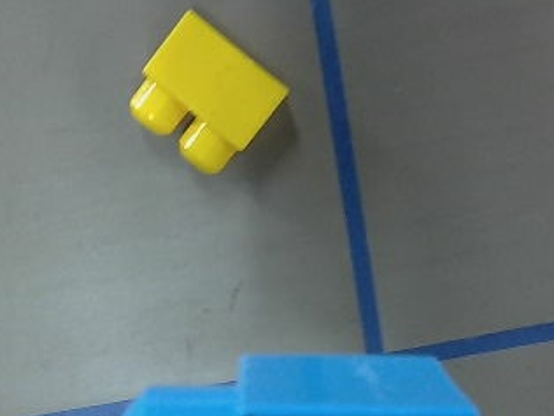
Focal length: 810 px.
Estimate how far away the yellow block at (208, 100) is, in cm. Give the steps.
Physical size ≈ 6.4 cm
Edges: (153, 56), (253, 136)
Size in the image = √((253 − 153)² + (136 − 56)²) = 128 px
Depth = focal length × physical size / size in the image = 810 × 6.4 / 128 = 40.5 cm
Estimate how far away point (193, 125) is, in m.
0.42
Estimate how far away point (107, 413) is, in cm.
45.3
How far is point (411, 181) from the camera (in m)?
0.44
